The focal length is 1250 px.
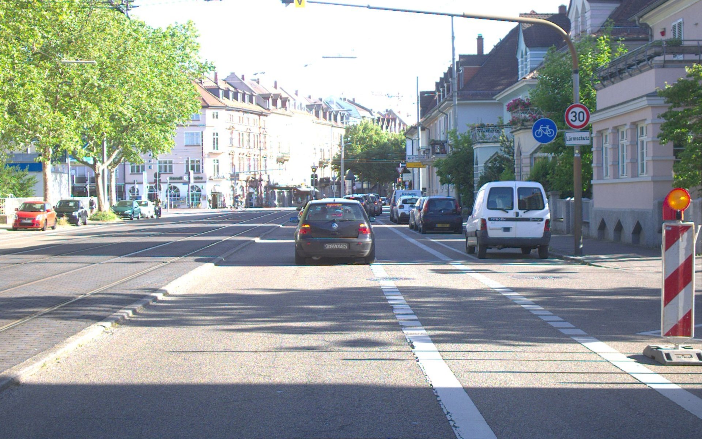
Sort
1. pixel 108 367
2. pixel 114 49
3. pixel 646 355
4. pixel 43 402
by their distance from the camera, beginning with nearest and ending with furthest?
pixel 43 402
pixel 108 367
pixel 646 355
pixel 114 49

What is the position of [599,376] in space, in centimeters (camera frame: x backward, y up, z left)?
(-1050, -135, -210)

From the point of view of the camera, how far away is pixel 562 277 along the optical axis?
73.8 ft

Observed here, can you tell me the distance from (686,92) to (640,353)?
16974 millimetres

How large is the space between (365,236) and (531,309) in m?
9.74

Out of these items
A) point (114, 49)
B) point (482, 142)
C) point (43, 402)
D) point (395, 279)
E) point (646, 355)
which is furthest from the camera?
point (482, 142)

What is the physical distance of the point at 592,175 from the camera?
144ft

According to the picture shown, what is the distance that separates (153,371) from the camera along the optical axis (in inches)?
421

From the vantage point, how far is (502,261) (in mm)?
27322

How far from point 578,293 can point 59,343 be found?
9060mm

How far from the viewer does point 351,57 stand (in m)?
58.7

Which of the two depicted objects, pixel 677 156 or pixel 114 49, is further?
pixel 114 49

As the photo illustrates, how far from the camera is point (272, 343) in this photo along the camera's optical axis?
12672mm

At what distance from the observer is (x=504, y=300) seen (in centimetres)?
1746

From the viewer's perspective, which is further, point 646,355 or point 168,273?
point 168,273

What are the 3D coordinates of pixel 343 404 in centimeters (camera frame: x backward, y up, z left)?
(-904, -136, 4)

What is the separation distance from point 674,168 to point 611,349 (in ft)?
64.2

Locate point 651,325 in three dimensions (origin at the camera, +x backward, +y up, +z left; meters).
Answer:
(-14.55, -1.27, -3.52)

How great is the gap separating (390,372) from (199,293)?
28.1ft

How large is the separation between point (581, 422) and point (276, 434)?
214 centimetres

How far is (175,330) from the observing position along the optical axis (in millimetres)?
13953

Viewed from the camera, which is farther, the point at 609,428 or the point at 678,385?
the point at 678,385

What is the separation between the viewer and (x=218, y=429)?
8148mm
